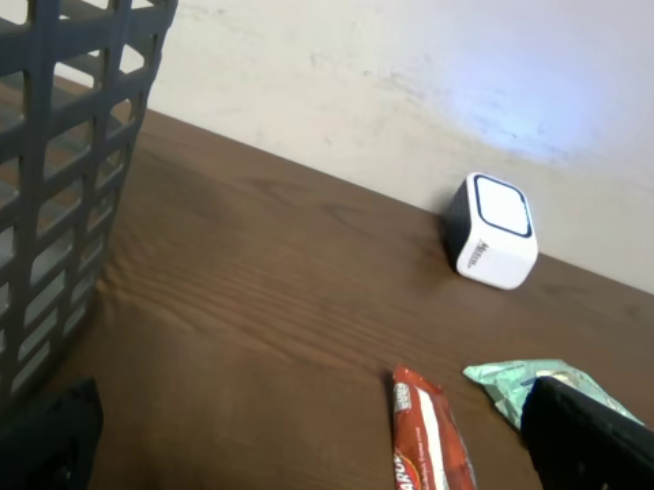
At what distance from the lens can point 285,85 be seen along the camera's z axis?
550mm

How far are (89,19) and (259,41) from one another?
448 millimetres

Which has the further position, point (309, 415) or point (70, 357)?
point (309, 415)

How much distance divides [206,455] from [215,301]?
12.3 centimetres

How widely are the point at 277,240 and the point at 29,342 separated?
269mm

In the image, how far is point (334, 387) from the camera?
0.316m

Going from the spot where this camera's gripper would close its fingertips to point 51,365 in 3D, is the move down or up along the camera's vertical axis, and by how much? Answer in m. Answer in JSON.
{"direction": "down", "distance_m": 0.031}

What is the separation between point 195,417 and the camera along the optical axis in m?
0.257

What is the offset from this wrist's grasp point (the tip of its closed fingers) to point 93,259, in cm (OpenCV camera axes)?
(-11.0, -2.7, 11.7)

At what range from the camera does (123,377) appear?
25.9 centimetres

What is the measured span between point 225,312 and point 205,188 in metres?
0.180

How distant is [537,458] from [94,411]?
9.7 centimetres

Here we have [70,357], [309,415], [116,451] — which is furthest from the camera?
[309,415]

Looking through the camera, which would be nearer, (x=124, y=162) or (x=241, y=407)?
(x=124, y=162)

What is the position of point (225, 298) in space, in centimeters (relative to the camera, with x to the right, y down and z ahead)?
(-8.0, 4.2, 34.5)

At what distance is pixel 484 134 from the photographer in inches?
22.57

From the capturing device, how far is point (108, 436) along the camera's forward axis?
0.753ft

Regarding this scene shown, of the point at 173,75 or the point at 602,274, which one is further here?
the point at 602,274

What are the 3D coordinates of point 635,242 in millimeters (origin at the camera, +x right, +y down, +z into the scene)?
(443, -3, 647)

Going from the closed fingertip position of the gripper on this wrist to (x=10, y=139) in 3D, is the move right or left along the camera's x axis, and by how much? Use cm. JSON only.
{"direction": "left", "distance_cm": 7.4}

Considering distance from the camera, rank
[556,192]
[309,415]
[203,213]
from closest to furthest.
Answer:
[309,415] < [203,213] < [556,192]

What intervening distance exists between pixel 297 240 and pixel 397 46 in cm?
26.4

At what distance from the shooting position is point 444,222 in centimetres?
60.7

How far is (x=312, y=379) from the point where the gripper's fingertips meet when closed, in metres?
0.227

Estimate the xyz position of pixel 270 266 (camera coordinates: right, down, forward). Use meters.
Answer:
(-0.051, 0.019, 0.399)

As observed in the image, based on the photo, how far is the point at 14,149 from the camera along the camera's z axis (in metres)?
0.109

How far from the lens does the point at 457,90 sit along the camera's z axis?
54.6 cm
